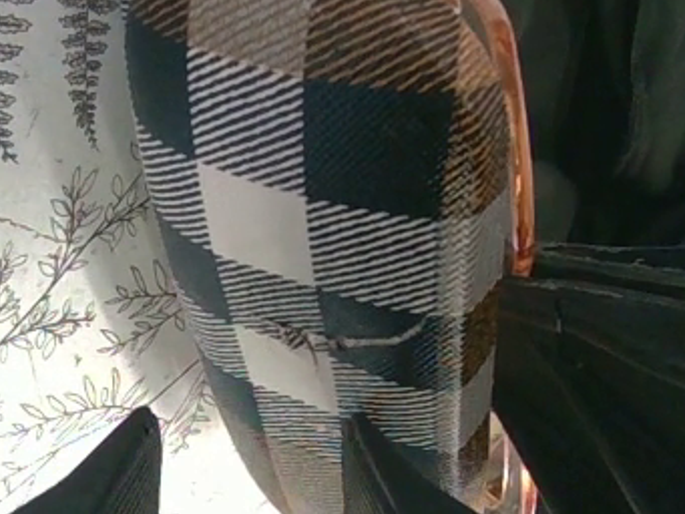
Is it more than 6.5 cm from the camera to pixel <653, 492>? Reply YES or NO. YES
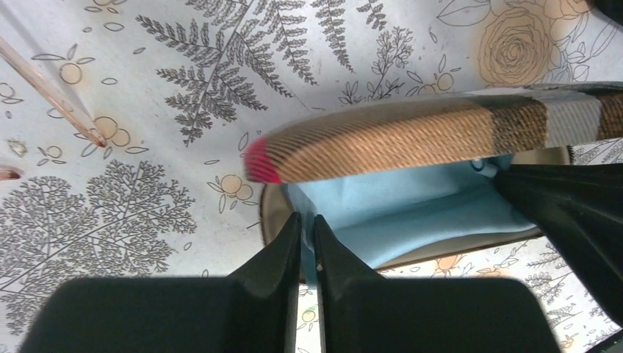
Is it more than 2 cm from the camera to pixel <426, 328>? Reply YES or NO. YES
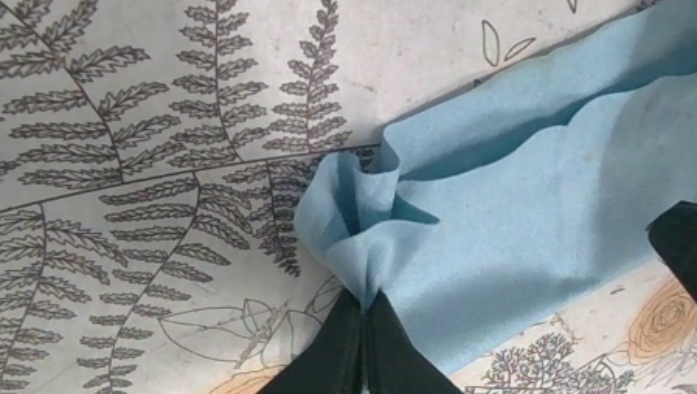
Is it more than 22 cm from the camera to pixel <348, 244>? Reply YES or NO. NO
